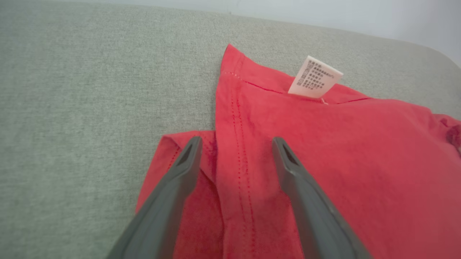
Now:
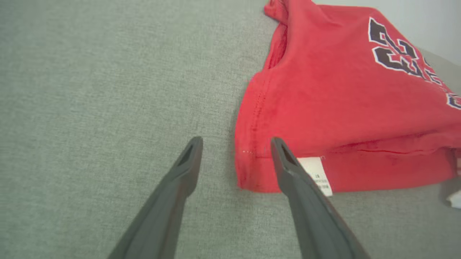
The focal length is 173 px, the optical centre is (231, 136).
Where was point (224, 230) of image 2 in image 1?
out of view
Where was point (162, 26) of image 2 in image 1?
out of view
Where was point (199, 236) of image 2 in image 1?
out of view
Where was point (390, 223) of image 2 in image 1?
out of view
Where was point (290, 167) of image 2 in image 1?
on the gripper
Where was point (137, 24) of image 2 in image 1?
out of view
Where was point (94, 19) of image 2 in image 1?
out of view
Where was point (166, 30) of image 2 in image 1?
out of view
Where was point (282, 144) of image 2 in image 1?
on the gripper
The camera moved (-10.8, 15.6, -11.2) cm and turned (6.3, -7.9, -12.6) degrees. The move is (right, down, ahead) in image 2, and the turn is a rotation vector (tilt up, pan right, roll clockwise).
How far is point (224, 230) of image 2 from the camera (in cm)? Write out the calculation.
Same point in image 1: out of view, so can't triangulate
Depth by eye ≈ 12.0 cm
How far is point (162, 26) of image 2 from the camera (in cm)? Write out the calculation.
Same point in image 1: out of view, so can't triangulate
Depth by eye ≈ 18.1 cm
